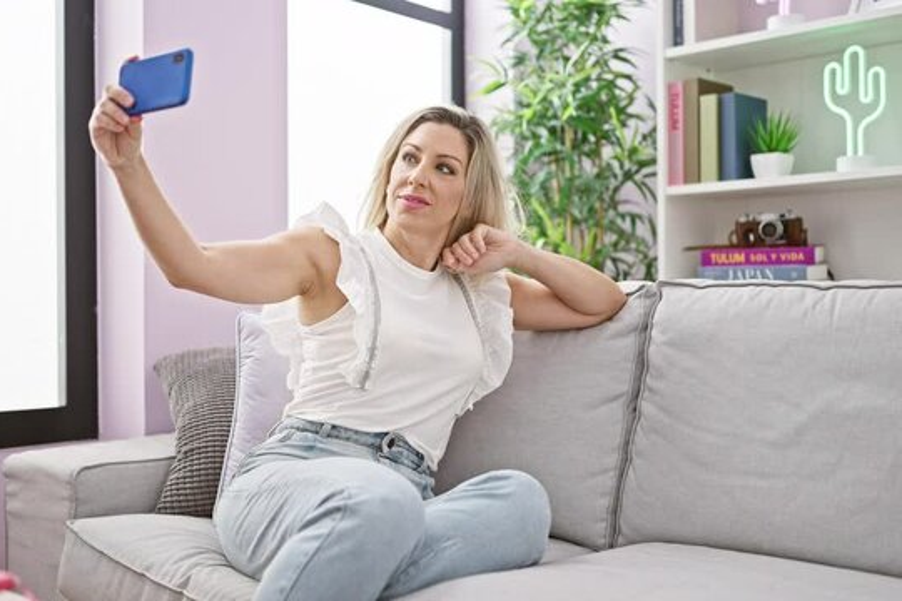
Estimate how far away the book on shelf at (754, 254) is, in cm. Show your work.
Opposite edges: (698, 257), (824, 255)
Real size ≈ 33.8 cm
Size in pixels = sqrt((824 - 698)^2 + (257 - 255)^2) = 126 px
Focal length ≈ 1030 px
Depth = focal length * real size / size in pixels = 1030 * 33.8 / 126 = 276.3 cm
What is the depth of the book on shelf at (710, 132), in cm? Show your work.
Opposite edges: (710, 93), (710, 182)
Real size ≈ 24.8 cm
Size in pixels = 182 - 93 = 89 px
Depth = focal length * real size / size in pixels = 1030 * 24.8 / 89 = 287.0 cm
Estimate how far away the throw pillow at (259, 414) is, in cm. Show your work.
Opposite edges: (244, 310), (224, 490)
Real size ≈ 34.7 cm
Size in pixels = sqrt((244 - 224)^2 + (490 - 310)^2) = 181 px
Depth = focal length * real size / size in pixels = 1030 * 34.7 / 181 = 197.5 cm
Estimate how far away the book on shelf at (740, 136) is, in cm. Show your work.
Opposite edges: (739, 92), (739, 179)
Real size ≈ 23.9 cm
Size in pixels = 179 - 92 = 87 px
Depth = focal length * real size / size in pixels = 1030 * 23.9 / 87 = 283.0 cm
